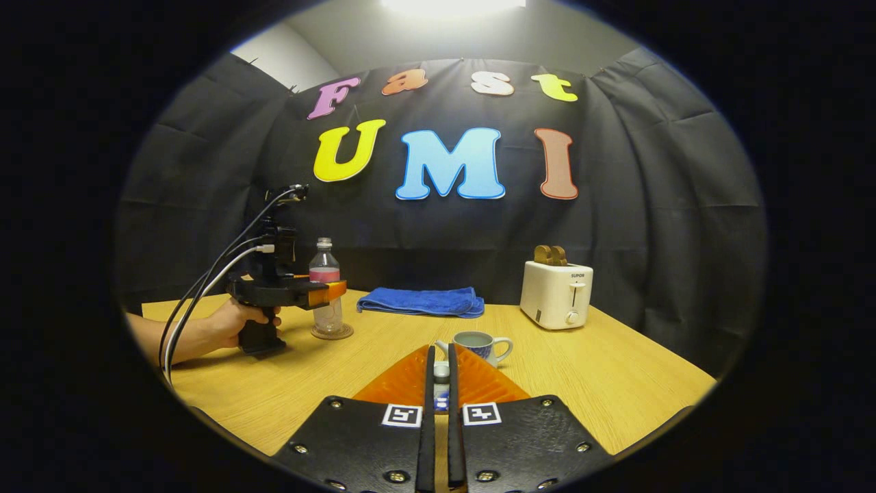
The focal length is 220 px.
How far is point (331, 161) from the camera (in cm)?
71.4
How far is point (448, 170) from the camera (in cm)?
67.3
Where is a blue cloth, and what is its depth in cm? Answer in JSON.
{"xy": [454, 302], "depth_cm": 60.5}
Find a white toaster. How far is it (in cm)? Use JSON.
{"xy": [558, 285], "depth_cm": 42.3}
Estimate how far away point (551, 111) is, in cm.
61.9
